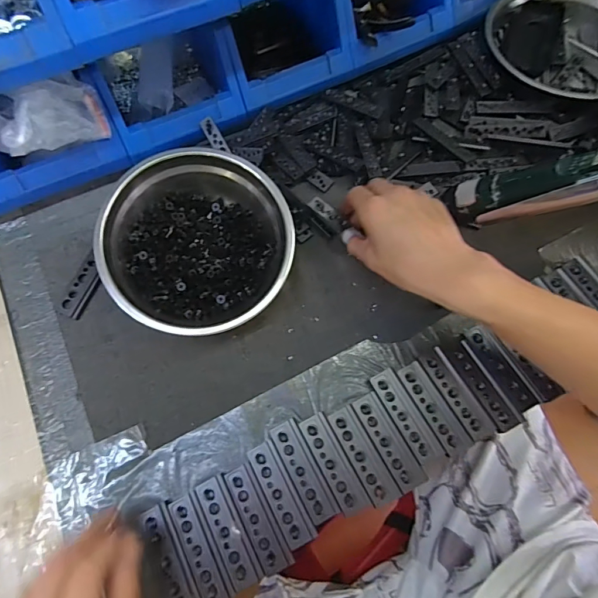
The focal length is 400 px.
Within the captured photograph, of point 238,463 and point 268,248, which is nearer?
point 238,463

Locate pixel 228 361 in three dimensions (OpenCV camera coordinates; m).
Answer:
(-0.078, 0.064, 0.420)

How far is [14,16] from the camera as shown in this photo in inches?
12.94

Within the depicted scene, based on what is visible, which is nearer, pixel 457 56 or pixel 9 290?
pixel 9 290

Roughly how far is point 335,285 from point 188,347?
17.6 cm

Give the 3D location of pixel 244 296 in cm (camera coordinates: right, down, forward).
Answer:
(-6.2, -0.4, 42.5)

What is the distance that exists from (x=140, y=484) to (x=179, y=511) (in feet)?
0.151

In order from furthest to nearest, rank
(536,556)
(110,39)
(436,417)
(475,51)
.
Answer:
1. (475,51)
2. (536,556)
3. (436,417)
4. (110,39)

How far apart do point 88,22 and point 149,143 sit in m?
0.153

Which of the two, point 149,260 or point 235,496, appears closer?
point 235,496

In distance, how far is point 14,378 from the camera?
39.4 cm

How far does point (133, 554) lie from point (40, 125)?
38.6 cm

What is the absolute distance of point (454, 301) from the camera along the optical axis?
354mm

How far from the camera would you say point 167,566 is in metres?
0.351

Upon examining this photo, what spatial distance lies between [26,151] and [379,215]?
0.337m

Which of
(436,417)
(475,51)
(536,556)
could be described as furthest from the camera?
(475,51)

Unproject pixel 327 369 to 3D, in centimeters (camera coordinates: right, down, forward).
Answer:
(2.6, 7.2, 42.7)

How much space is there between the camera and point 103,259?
371mm

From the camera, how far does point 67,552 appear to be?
0.271 metres

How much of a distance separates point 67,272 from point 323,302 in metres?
0.294

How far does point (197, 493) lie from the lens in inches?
14.55

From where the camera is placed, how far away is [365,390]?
416 millimetres

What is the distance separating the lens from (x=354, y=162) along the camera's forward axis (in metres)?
0.485
